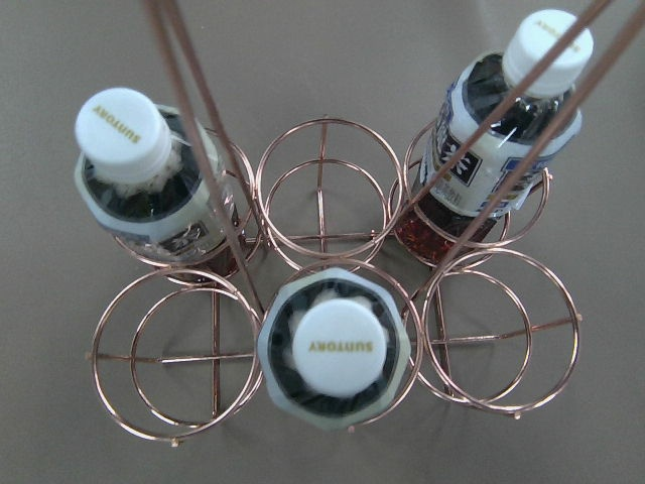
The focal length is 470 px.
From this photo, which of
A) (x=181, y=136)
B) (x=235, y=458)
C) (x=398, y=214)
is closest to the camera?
(x=181, y=136)

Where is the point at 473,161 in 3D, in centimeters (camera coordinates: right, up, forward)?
(7.3, 4.1, 22.9)

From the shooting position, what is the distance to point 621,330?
372 millimetres

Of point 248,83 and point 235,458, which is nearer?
point 235,458

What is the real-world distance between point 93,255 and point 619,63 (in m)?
0.500

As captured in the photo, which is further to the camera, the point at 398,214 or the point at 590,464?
the point at 590,464

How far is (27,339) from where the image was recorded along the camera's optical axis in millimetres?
349

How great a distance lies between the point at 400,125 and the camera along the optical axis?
16.20 inches

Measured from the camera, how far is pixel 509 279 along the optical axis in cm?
37.9

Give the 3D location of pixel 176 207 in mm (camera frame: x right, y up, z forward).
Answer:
(-62, 16, 199)

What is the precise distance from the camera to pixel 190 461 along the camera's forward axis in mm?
331

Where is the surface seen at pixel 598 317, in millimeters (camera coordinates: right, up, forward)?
(220, -58, 374)

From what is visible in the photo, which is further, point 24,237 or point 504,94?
point 24,237

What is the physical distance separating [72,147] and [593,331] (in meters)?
0.451

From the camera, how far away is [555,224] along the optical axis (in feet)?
1.292

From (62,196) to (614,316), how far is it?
45.5 cm

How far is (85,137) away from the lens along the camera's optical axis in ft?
0.539

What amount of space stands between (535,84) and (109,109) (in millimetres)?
164

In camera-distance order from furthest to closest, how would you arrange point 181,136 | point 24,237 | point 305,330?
point 24,237 → point 181,136 → point 305,330

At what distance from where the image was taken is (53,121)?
0.398 meters

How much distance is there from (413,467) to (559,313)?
0.167 metres

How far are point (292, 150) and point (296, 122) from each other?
2.7 cm

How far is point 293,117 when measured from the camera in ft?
1.342
